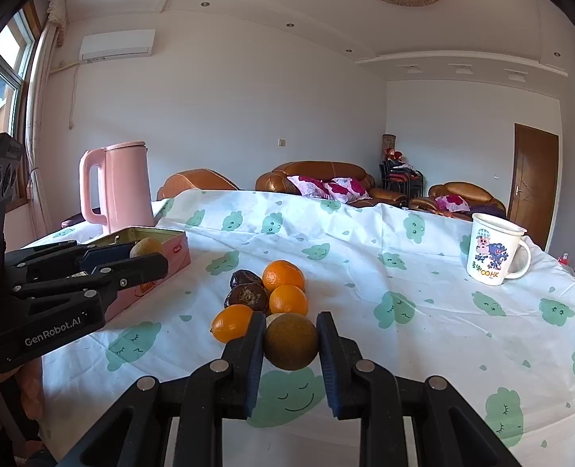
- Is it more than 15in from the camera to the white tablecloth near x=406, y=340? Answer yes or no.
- no
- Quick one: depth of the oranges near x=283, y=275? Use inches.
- 9.8in
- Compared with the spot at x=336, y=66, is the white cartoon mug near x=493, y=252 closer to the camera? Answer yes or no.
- yes
